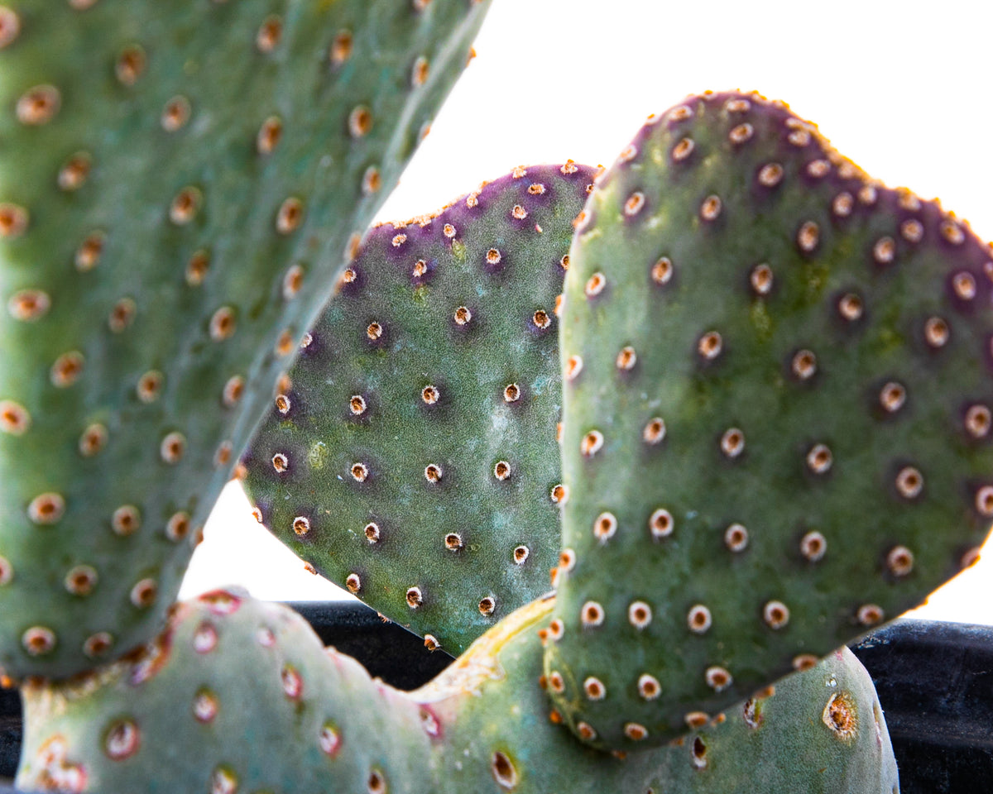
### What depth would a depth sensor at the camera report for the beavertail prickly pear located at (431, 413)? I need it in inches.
11.4 inches.

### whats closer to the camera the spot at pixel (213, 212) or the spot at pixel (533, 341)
The spot at pixel (213, 212).

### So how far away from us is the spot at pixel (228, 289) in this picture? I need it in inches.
7.5 inches.

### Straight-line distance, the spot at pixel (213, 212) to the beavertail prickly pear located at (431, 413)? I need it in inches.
4.3 inches.

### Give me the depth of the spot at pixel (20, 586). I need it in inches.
7.4 inches.

